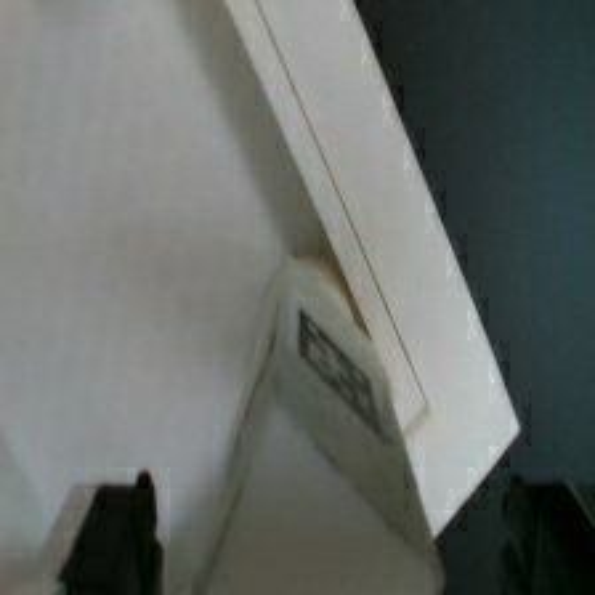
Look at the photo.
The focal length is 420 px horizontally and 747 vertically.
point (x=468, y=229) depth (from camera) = 14.7 cm
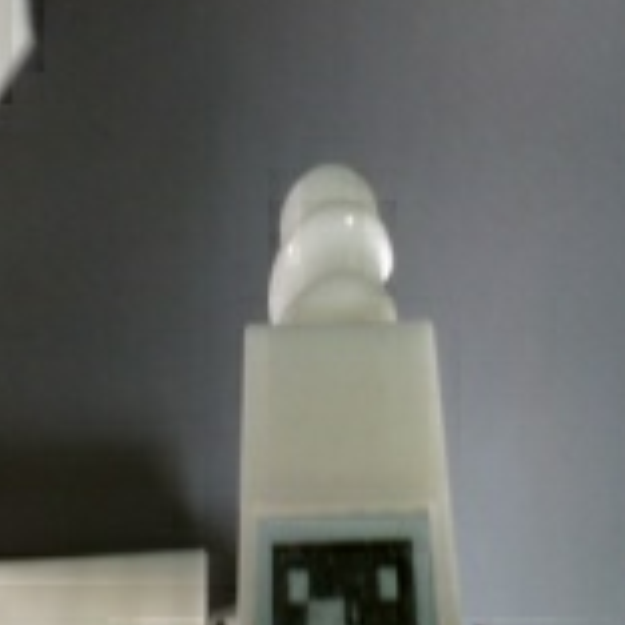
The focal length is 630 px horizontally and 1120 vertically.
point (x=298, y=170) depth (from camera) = 17.6 cm
